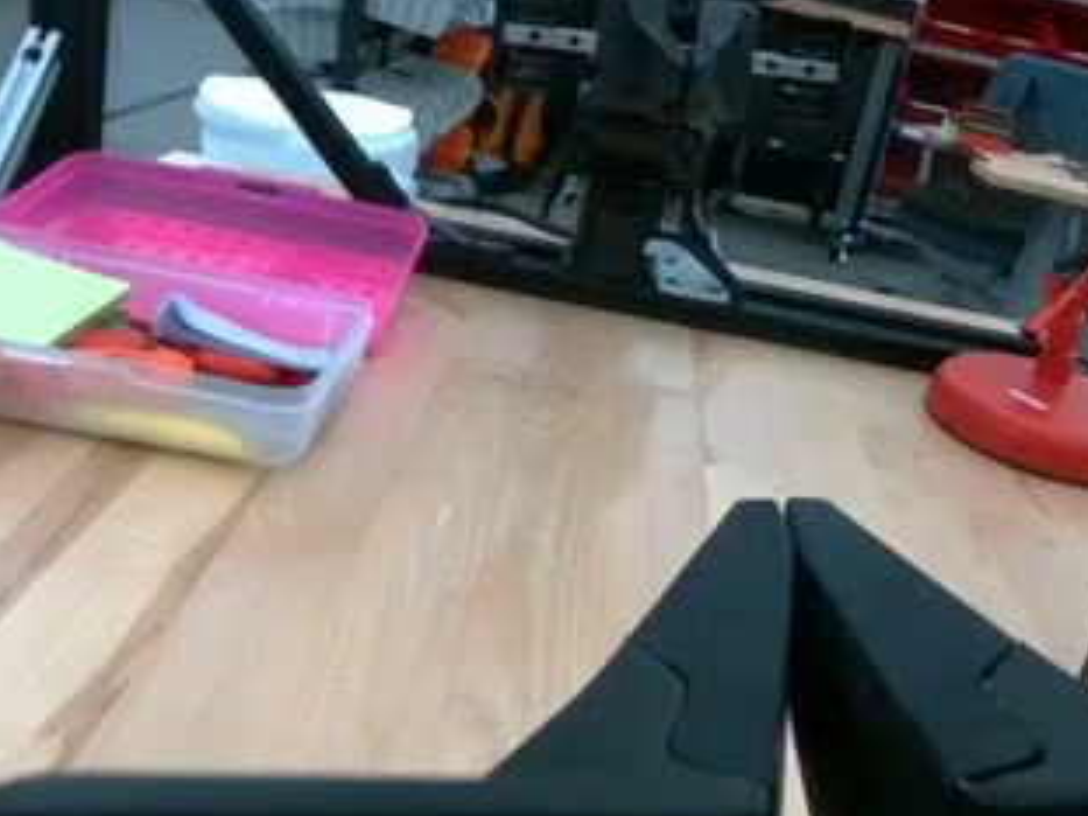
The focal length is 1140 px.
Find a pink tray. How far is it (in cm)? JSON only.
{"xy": [208, 218], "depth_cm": 67.0}
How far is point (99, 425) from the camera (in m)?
0.463
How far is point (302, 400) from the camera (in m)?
0.464
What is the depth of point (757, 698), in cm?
6.7
